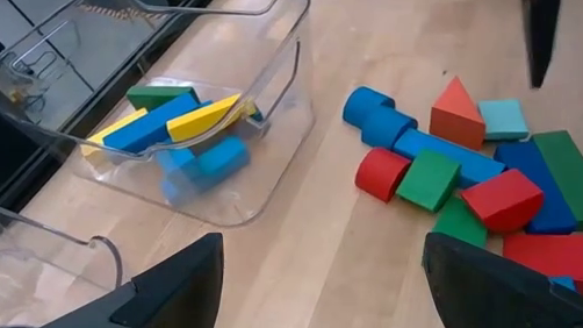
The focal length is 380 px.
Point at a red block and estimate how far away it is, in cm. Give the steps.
Position in the image: (504, 199)
Edges: (489, 179), (525, 223)
Apparent size = sqrt((525 - 489)**2 + (223 - 179)**2) = 57 px
True size ~ 3.4 cm
Distance = focal length * true size / apparent size = 380 * 3.4 / 57 = 22.7 cm
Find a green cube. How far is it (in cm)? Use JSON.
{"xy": [460, 225], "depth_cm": 24.1}
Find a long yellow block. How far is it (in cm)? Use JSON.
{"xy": [124, 121], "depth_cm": 36.4}
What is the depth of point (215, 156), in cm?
31.6
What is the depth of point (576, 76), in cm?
31.4
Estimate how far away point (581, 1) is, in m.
0.371
